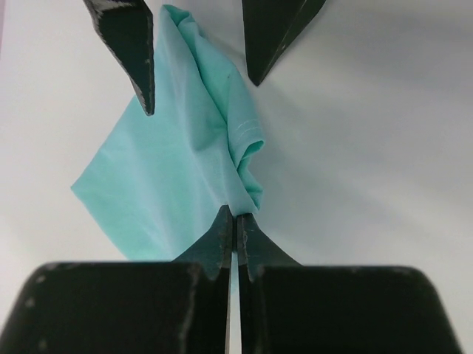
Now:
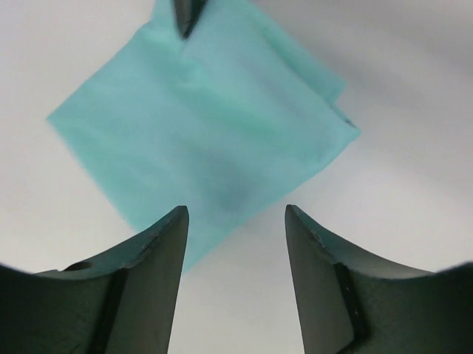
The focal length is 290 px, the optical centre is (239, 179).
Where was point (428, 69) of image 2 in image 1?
[461, 129]
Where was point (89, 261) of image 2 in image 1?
on the gripper
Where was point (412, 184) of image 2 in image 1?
[455, 268]
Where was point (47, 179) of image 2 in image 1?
[87, 246]
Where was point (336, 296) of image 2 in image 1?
on the gripper
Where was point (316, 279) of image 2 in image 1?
on the gripper
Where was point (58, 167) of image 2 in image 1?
[94, 235]
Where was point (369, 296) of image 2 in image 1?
on the gripper
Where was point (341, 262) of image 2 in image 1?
on the gripper
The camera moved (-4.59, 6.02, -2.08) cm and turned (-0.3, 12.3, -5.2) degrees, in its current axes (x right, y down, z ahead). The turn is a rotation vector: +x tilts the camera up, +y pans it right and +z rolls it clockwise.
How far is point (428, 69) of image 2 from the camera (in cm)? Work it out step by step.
Same point in image 1: (461, 129)
Lens distortion: small
Corrected for the turn = (461, 129) rotated by (0.3, -12.3, 5.2) degrees = (378, 149)
Parallax in y = 149 - 69 = 80 px
Pixels from centre = 149 - 179 = -30 px
Depth = (focal length × move down - pixels from centre × move ahead) / parallax = (290 × 6.02 - (-30) × (-2.08)) / 80 = (1745.8 - 62.4) / 80 = 1683.4 / 80 = 21.0 cm
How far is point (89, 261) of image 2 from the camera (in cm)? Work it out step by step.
Same point in image 1: it moves with the camera, so can't triangulate
Depth by eye ≈ 8.1 cm
